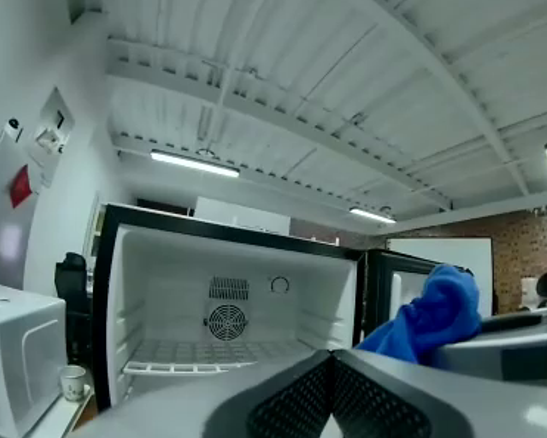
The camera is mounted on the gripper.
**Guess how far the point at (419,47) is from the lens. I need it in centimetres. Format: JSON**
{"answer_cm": 116.9}

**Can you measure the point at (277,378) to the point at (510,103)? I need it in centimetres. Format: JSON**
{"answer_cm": 279.4}

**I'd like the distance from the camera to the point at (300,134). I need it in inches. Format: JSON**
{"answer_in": 98.3}

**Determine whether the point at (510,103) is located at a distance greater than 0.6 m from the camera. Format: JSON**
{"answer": true}

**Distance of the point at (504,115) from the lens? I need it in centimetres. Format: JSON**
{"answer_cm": 141.9}

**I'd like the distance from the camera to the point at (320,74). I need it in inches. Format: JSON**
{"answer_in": 71.8}

